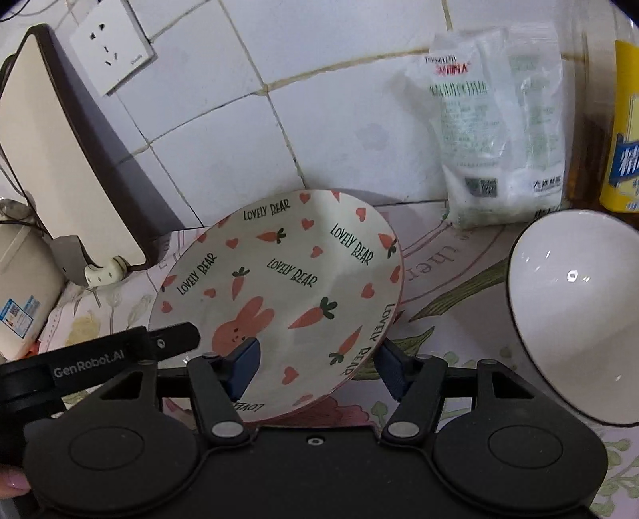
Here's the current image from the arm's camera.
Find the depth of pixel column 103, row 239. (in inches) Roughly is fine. The depth is 13in.
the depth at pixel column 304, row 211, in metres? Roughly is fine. It's about 0.26m away.
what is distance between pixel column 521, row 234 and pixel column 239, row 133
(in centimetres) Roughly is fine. I get 23cm.
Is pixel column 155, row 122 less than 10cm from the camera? No.
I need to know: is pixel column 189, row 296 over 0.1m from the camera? Yes.
